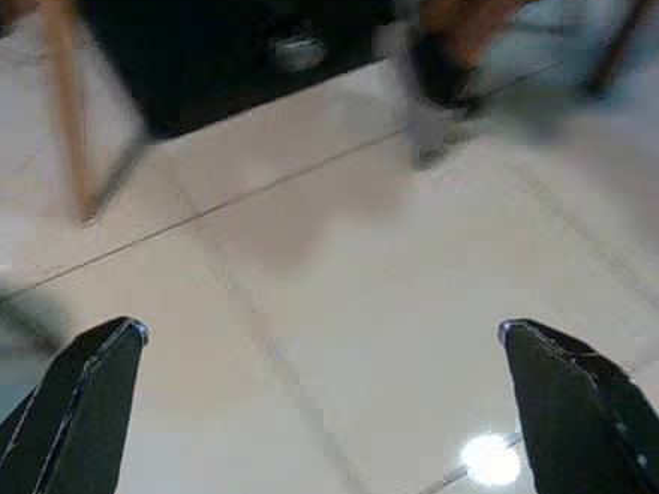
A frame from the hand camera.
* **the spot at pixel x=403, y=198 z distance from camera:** 1024 mm.
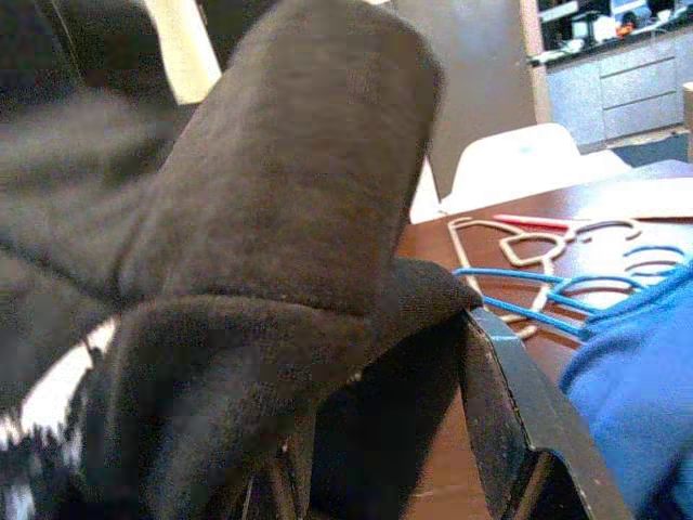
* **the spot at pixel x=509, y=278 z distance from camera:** 444 mm.
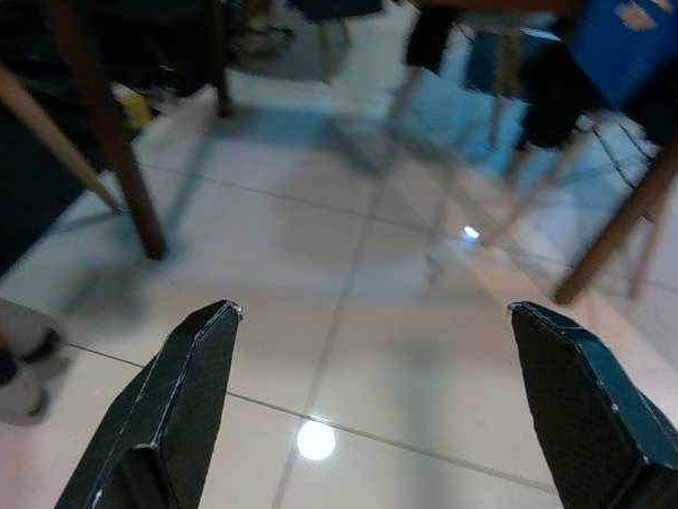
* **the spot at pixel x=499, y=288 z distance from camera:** 1036 mm.
